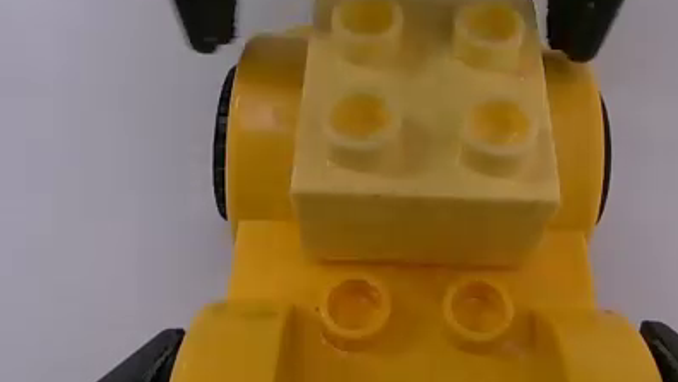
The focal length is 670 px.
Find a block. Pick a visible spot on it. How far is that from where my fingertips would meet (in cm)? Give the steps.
Where the fingertips would meet: pixel (416, 365), depth ≈ 9.5 cm
Block: pixel (427, 163), depth ≈ 8.2 cm
Forward = object depth − fingertip depth = 8.2 − 9.5 = -1.3 cm
Right of the fingertips ≈ 0.1 cm
Down from the fingertips ≈ -2.9 cm
Total distance = √(forward² + right² + down²) = √((-1.3)² + 0.1² + (-2.9)²) = 3.2 cm
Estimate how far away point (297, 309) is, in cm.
8.8
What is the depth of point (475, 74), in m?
0.089
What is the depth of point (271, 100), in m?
0.096
